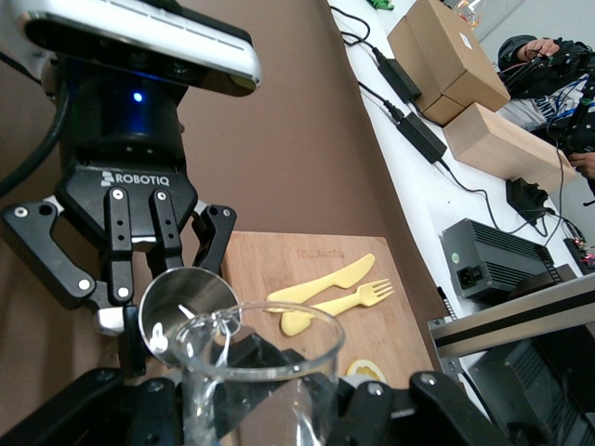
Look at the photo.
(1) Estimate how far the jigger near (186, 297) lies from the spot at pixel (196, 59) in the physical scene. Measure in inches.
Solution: 5.1 in
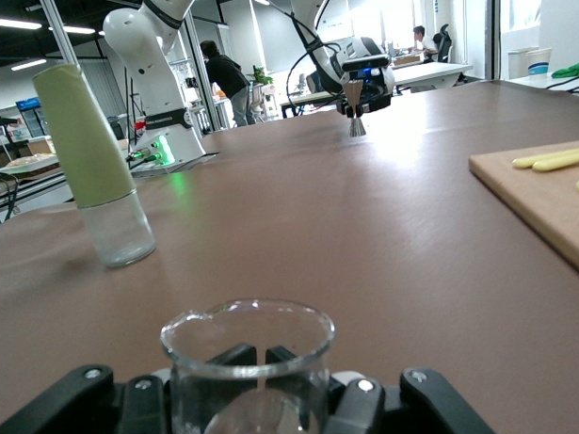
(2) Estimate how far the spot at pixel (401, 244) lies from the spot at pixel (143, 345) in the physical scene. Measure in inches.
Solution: 10.0 in
